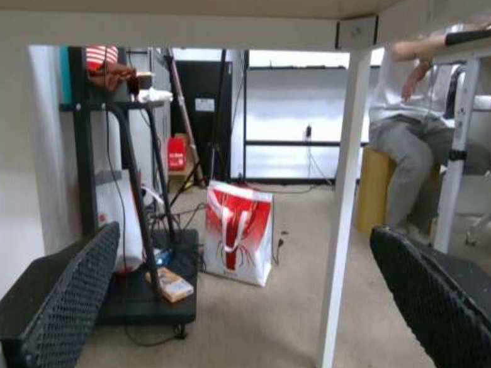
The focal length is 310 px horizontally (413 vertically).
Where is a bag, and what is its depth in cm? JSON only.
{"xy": [238, 240], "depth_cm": 130.7}
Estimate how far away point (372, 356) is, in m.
0.969
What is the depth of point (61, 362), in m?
0.079
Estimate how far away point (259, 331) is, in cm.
107.6
